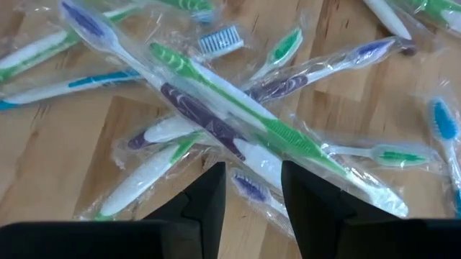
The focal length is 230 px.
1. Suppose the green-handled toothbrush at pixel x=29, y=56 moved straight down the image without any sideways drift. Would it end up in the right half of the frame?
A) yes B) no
B
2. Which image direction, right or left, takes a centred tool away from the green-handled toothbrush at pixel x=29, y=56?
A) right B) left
A
